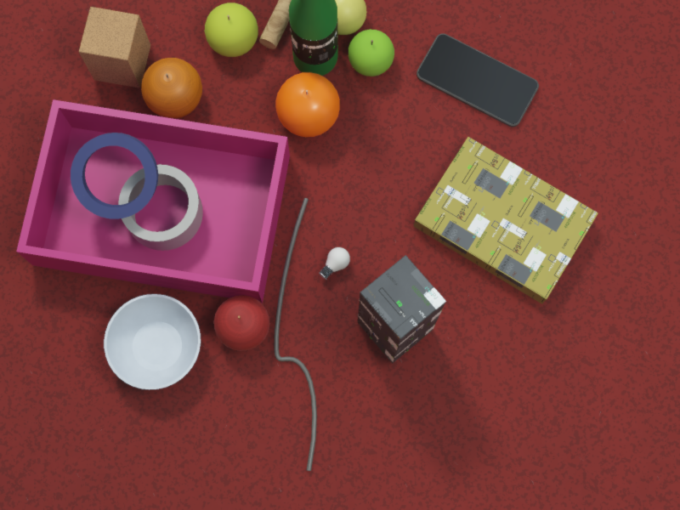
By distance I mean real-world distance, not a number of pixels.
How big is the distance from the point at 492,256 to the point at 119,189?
49.0 cm

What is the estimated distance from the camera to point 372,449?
139.9cm

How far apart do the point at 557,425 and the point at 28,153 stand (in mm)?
767

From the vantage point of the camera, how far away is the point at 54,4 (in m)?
1.539

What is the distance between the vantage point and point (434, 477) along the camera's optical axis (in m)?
1.391

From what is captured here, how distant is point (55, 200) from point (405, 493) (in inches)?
23.02

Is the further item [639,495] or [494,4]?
[494,4]

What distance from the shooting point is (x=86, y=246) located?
57.34 inches

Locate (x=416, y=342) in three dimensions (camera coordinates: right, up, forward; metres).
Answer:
(0.097, -0.111, 1.427)

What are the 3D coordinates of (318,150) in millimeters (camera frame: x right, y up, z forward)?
(-29, 138, 1490)

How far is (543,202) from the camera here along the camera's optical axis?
1.440 m

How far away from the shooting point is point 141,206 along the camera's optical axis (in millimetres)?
1392

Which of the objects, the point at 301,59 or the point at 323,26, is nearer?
the point at 323,26

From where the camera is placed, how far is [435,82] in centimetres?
150.4

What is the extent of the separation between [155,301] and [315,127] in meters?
0.298

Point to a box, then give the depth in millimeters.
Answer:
(399, 308), 1248 millimeters

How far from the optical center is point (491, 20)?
153.4 cm

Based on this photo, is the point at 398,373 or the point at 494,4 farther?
the point at 494,4
